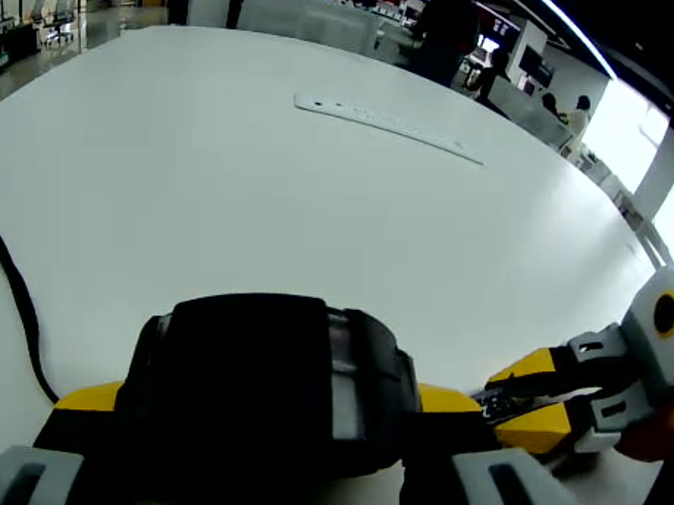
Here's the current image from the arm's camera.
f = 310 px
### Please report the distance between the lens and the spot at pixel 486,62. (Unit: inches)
102.1 in

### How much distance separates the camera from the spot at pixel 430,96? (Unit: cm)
67.0 cm

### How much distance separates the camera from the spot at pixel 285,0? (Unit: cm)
71.1 cm

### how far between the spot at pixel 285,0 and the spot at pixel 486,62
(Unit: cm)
290.6 cm

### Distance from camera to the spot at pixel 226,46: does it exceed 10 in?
Yep

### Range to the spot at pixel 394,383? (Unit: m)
0.069 m

